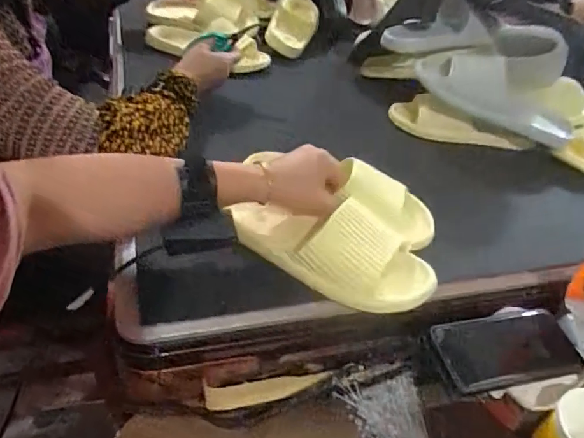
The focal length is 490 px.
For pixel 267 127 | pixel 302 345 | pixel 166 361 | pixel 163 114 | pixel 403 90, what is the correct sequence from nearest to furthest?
pixel 166 361 → pixel 302 345 → pixel 163 114 → pixel 267 127 → pixel 403 90

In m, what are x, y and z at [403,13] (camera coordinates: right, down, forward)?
(0.205, -0.377, 0.894)

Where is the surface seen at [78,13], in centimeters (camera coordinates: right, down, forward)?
(-52.5, -50.5, 119.5)

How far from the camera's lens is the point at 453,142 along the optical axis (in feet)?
2.680

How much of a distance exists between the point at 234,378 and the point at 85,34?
3.534 feet

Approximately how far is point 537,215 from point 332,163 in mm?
343

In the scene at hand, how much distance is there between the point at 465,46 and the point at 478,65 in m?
0.041

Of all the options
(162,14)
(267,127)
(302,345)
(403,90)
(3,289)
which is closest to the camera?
(3,289)

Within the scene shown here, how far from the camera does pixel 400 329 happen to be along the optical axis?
0.544 meters

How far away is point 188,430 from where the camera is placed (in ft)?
1.611

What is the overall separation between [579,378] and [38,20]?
90.7 centimetres

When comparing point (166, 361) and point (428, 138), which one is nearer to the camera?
point (166, 361)

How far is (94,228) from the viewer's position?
445 mm

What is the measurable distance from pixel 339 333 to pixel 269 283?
96 mm

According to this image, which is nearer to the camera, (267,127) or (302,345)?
(302,345)

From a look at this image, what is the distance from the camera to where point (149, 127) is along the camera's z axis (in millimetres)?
606

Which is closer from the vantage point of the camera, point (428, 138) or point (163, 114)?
point (163, 114)

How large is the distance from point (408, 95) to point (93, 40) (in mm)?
854

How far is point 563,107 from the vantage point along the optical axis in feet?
2.885

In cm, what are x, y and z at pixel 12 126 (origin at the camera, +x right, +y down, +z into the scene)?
(-30.8, -10.2, 53.6)

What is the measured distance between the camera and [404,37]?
2.851ft

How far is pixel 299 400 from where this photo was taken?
20.59 inches

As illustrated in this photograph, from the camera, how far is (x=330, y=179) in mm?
529
